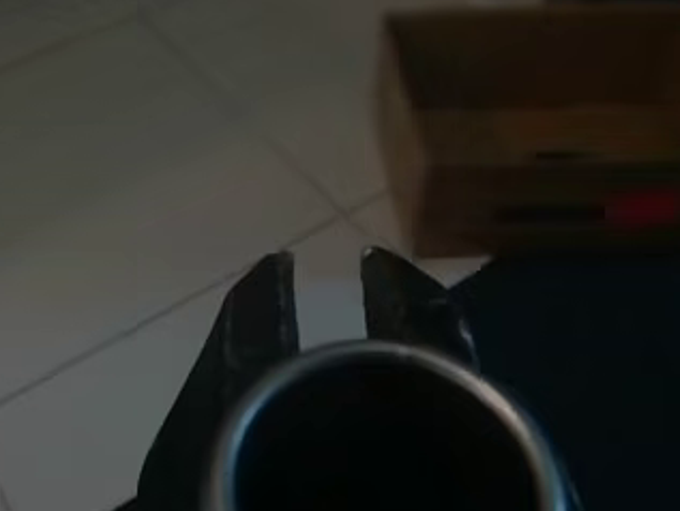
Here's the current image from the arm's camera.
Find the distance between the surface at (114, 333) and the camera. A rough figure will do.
105 cm
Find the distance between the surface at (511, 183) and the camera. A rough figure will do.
102 cm
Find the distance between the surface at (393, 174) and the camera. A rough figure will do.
120 cm
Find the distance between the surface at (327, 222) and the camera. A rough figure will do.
120 cm
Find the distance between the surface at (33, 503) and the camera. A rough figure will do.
92 cm
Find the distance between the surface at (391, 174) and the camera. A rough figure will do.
122 cm
